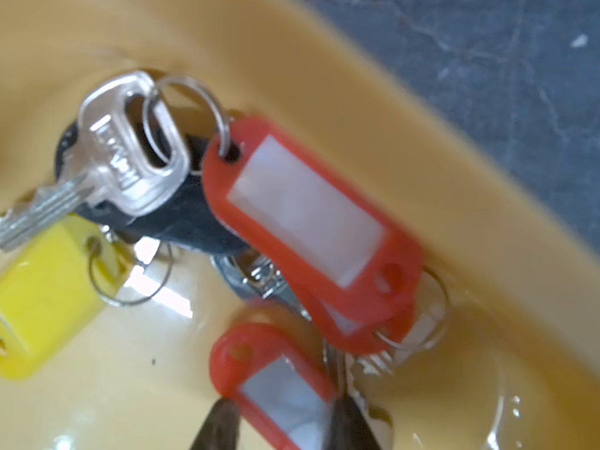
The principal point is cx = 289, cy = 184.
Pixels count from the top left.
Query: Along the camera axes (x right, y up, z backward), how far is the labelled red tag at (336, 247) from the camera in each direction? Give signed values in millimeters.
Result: (10, -12, -78)
